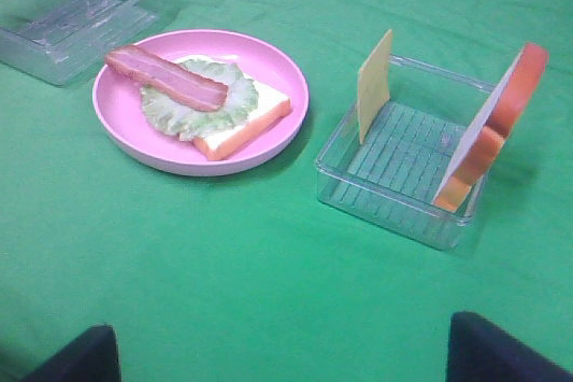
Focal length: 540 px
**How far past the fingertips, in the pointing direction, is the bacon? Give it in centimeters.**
42.0 centimetres

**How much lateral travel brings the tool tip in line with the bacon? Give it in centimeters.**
7.2 centimetres to the left

